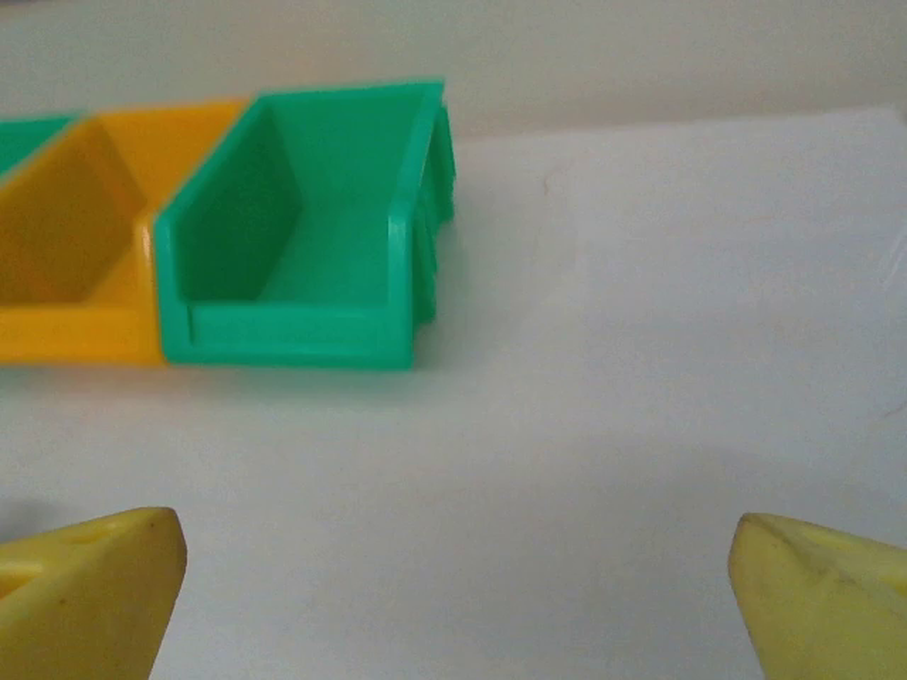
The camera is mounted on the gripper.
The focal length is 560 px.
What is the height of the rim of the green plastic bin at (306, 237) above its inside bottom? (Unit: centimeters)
7.4 cm.
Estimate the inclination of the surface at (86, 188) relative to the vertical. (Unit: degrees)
2 deg.
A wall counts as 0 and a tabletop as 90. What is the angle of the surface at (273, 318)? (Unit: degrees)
48 deg.
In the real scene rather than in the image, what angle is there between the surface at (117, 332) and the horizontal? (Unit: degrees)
45 deg.
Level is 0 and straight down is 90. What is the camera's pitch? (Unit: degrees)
46 deg.
